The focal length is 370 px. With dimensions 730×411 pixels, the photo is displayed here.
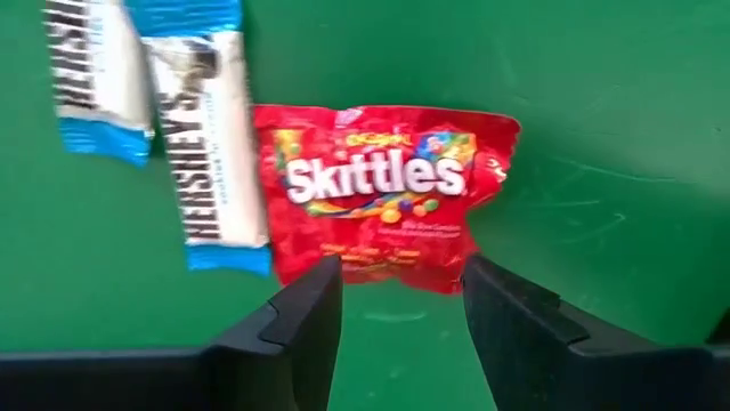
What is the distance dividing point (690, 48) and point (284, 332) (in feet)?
0.451

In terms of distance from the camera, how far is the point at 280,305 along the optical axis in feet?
0.238

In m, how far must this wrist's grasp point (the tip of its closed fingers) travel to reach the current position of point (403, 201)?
0.021

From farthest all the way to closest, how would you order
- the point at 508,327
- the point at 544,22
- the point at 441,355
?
the point at 441,355 > the point at 544,22 > the point at 508,327

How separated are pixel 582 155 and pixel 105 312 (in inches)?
7.89

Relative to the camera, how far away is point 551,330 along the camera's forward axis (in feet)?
0.205

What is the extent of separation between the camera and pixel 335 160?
118mm

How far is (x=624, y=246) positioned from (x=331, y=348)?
0.111 metres

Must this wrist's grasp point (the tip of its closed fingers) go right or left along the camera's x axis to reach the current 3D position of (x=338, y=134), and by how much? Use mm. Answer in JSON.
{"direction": "left", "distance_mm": 21}

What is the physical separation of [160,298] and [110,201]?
4.5 centimetres

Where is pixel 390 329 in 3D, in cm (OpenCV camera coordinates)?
(0.7, 5.1, 15.2)

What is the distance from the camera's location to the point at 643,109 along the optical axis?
0.116 meters

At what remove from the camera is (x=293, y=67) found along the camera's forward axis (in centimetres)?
12.0

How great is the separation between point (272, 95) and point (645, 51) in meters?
0.117

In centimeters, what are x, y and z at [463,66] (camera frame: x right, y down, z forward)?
(2.9, -4.3, 11.6)

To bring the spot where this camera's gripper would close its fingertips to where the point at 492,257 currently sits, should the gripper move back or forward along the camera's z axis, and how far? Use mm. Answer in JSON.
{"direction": "forward", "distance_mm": 28}

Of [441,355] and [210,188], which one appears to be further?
[441,355]

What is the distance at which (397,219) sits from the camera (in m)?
0.119

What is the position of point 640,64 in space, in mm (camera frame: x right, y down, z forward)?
(82, -43, 112)

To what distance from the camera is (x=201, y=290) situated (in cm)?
15.2

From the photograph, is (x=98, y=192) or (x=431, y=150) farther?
(x=98, y=192)

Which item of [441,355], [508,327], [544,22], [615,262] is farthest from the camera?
[441,355]

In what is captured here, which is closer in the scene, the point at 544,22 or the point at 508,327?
the point at 508,327

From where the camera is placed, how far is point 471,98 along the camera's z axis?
119 mm

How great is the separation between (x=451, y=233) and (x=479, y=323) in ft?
0.115

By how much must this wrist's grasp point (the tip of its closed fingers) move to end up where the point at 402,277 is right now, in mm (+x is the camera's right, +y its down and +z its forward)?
(0, 7, 22)

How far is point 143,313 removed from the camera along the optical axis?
0.520 feet
